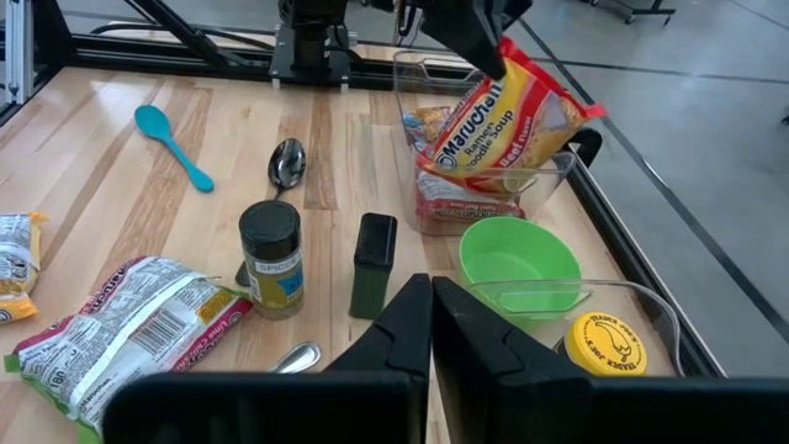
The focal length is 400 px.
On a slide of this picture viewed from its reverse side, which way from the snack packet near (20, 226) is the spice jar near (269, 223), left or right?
Left
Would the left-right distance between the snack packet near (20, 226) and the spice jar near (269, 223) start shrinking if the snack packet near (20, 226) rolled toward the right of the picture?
Yes
